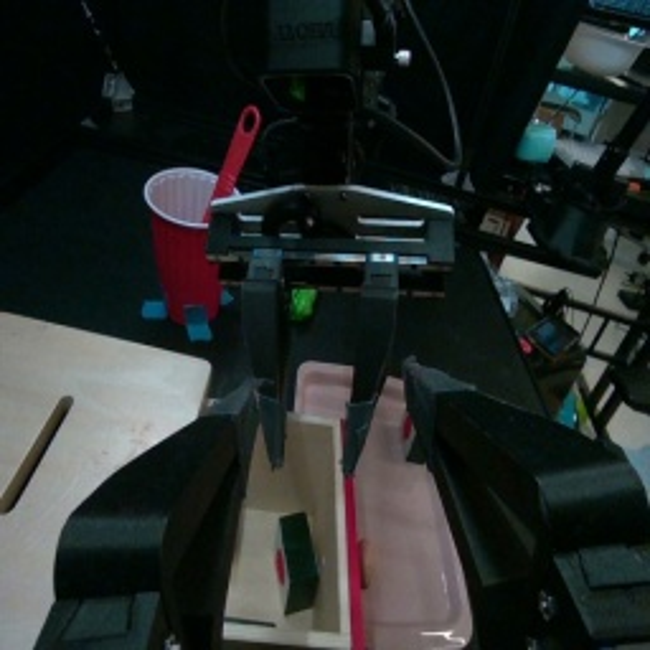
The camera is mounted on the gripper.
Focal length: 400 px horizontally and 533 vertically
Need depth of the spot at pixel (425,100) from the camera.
Approximately 0.861 meters
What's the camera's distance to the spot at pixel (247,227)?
Approximately 0.232 meters
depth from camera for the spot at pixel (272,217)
Approximately 0.227 meters
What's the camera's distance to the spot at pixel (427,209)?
Approximately 0.216 meters
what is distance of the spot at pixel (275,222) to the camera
Approximately 0.228 meters
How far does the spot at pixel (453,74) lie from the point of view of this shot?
Approximately 0.831 meters
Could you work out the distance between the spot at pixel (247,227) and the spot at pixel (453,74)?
Approximately 0.763 meters
